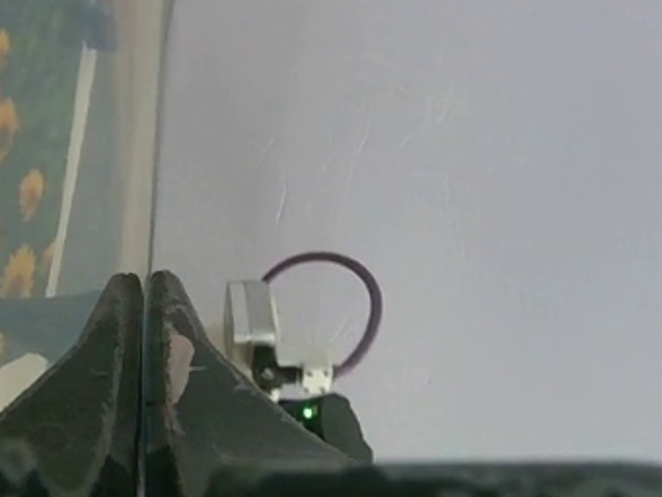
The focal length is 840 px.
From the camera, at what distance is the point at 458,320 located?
3.343ft

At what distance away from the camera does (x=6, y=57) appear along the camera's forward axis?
48.5cm

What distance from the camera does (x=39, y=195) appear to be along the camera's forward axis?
60.4 centimetres

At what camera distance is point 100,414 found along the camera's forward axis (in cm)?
8.2

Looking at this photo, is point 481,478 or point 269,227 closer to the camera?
point 481,478

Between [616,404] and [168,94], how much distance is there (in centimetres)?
61.7

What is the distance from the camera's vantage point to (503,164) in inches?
39.43

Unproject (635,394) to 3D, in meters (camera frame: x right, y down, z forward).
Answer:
(0.328, 0.159, 1.038)

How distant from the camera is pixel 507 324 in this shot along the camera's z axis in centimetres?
102.2

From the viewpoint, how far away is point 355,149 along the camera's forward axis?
3.261ft

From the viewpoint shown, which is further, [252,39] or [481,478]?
[252,39]

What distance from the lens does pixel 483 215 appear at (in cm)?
100.7

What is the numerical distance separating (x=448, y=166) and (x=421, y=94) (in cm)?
8.8

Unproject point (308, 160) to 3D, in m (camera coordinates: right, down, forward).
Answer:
(-0.029, -0.103, 0.994)

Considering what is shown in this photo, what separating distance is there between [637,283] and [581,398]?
14.3 cm

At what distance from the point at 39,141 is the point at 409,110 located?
0.514m

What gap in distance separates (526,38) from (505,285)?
0.279 m

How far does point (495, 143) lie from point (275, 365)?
590mm

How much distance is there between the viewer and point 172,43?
0.975 metres

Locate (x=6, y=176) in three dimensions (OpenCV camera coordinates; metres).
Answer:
(-0.214, -0.047, 0.528)
